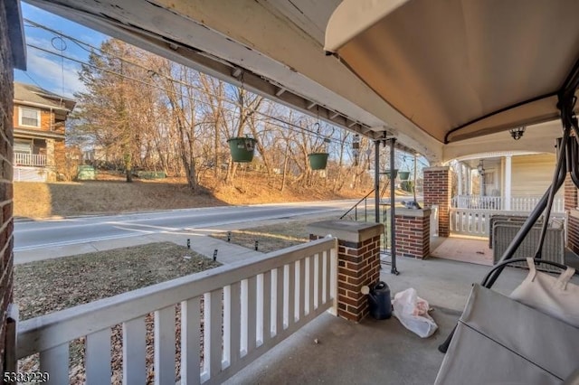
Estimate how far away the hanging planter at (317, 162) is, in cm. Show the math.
Edges: (307, 155), (328, 155)
Physical size ~ 26.1 cm
Size in the image = 328 - 307 = 21 px
Focal length ~ 260 px
Distance from the camera = focal length * physical size / size in the image = 260 * 26.1 / 21 = 323.1 cm
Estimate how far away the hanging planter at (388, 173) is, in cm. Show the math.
Edges: (379, 173), (397, 173)
Physical size ~ 30.0 cm
Size in the image = 397 - 379 = 18 px
Distance from the camera = focal length * physical size / size in the image = 260 * 30.0 / 18 = 433.3 cm
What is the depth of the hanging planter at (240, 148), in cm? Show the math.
Edges: (227, 141), (256, 141)
Physical size ~ 25.5 cm
Size in the image = 256 - 227 = 29 px
Distance from the camera = focal length * physical size / size in the image = 260 * 25.5 / 29 = 228.6 cm
